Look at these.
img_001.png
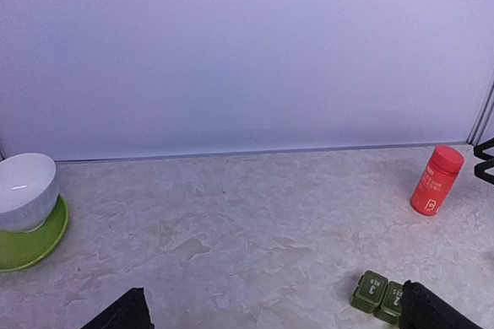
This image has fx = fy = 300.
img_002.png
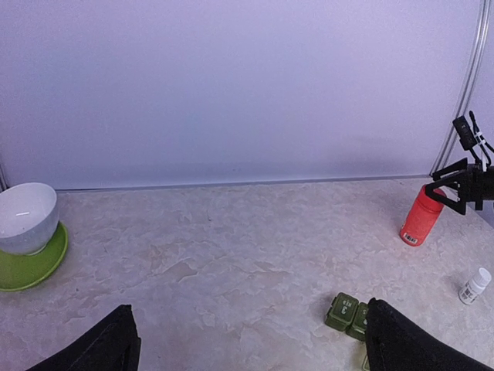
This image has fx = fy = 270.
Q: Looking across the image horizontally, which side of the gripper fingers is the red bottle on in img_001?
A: Right.
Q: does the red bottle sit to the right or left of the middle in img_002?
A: Right.
